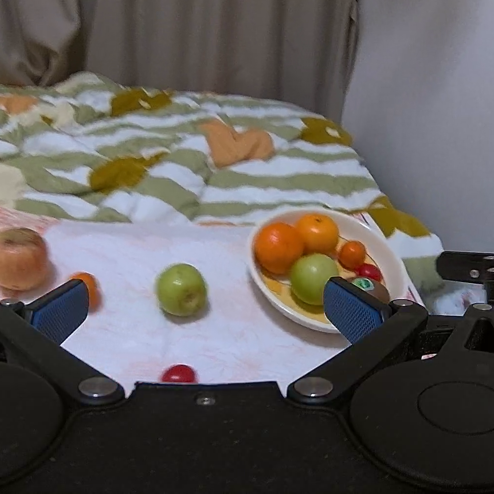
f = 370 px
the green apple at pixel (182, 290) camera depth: 34.4 cm
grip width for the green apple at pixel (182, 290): 5.2 cm
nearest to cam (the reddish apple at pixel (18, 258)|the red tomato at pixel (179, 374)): the red tomato
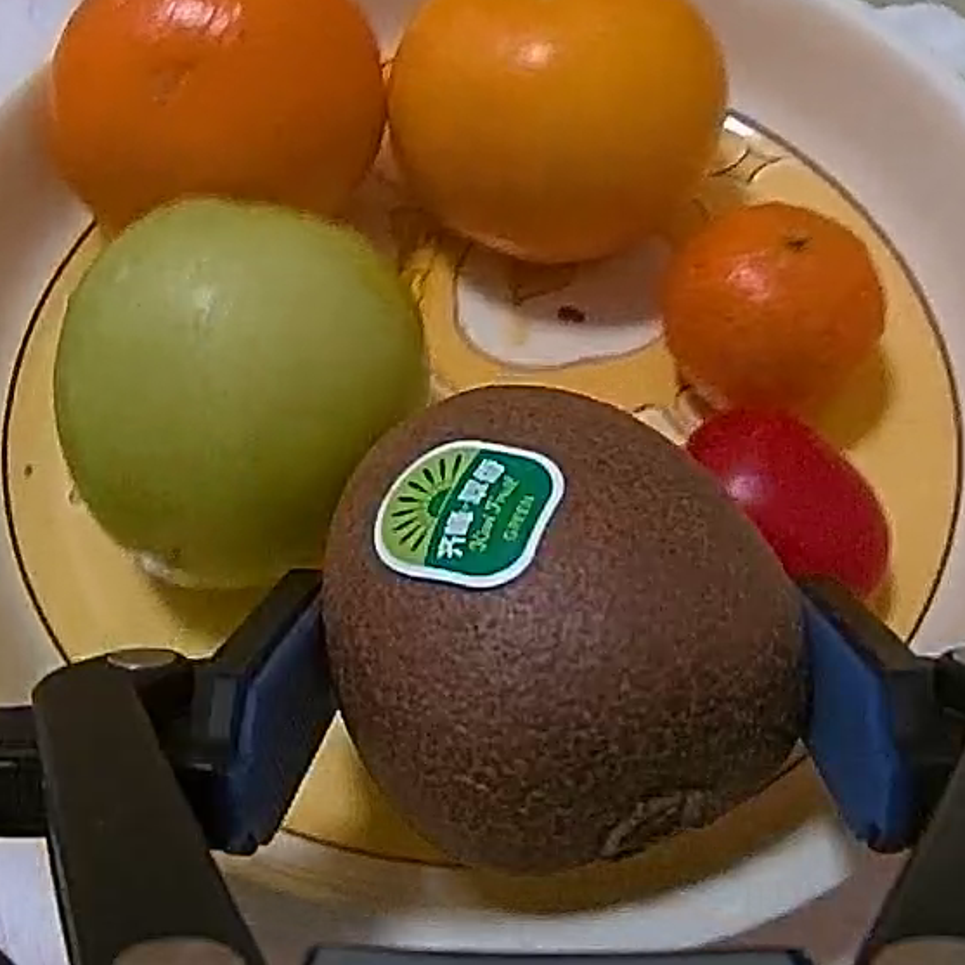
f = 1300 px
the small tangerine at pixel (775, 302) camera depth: 19.9 cm
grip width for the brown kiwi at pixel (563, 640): 4.5 cm
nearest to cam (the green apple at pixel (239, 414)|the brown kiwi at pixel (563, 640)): the brown kiwi
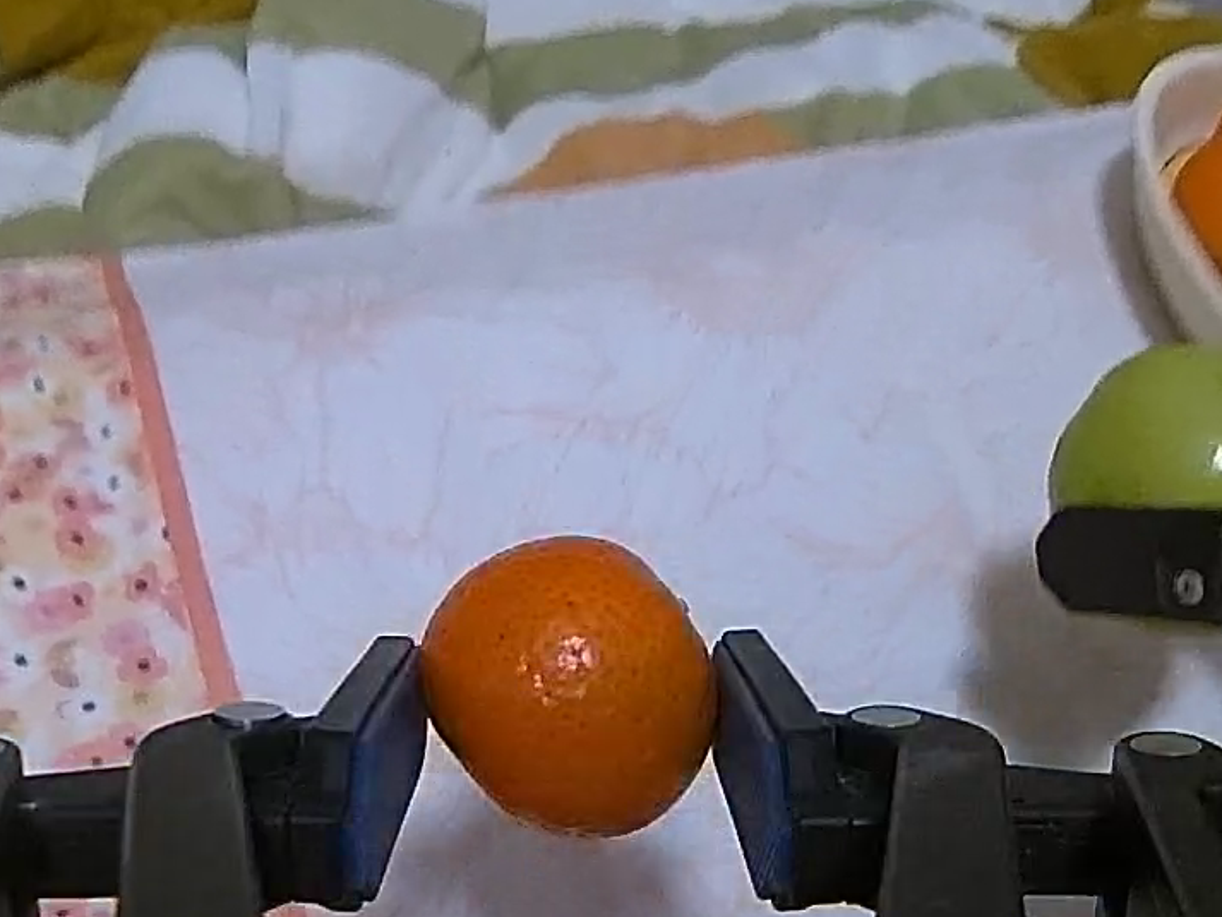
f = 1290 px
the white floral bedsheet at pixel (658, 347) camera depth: 30.0 cm
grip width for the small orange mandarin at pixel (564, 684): 3.1 cm
